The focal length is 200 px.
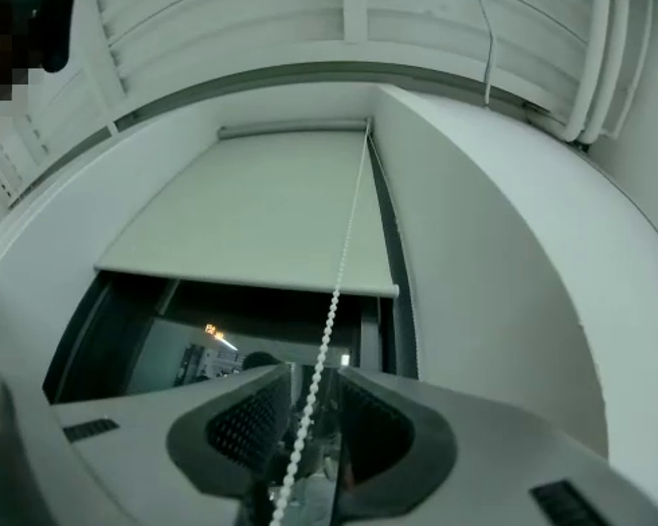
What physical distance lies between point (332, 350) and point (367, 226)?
260 millimetres

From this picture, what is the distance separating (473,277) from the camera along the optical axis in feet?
0.570

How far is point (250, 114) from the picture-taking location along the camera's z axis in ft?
2.755

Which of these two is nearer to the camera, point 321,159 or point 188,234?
point 188,234

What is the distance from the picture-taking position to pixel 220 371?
0.298 meters

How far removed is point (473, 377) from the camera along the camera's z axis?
15.0 cm

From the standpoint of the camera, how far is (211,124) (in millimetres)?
796

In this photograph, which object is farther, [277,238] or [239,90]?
[239,90]

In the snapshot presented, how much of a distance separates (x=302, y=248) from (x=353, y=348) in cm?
20.2

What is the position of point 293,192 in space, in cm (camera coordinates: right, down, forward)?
(-9.2, -18.6, 51.0)

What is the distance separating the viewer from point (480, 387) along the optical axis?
0.138 meters

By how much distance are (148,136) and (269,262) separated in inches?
27.12

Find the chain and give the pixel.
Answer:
(337, 281)

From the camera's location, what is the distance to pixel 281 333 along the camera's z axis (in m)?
0.346

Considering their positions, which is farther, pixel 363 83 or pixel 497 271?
pixel 363 83

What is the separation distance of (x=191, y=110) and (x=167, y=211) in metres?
0.568

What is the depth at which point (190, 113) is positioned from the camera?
25.45 inches

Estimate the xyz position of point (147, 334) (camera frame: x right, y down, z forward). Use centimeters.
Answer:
(-38.1, 15.5, 32.1)
